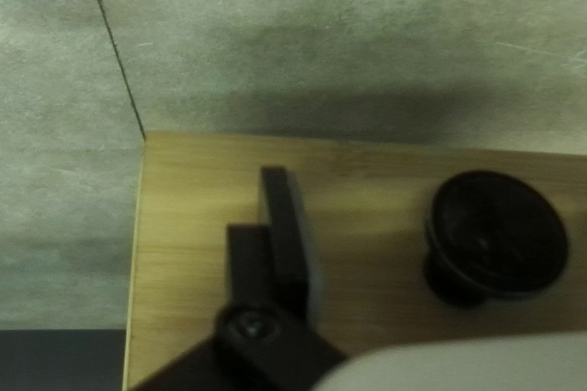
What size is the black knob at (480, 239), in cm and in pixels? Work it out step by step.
Real size ~ 3.1 cm
Endpoints: (426, 239), (567, 239)
Size in pixels = 567 - 426 = 141 px
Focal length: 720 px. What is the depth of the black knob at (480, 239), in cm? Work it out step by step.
Distance from the camera = focal length * real size / size in pixels = 720 * 3.1 / 141 = 15.8 cm
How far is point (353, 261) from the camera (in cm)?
17.3
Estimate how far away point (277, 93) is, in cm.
30.9
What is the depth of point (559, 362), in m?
0.078
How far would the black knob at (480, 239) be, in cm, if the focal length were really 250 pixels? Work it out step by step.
Distance from the camera = focal length * real size / size in pixels = 250 * 3.1 / 141 = 5.5 cm
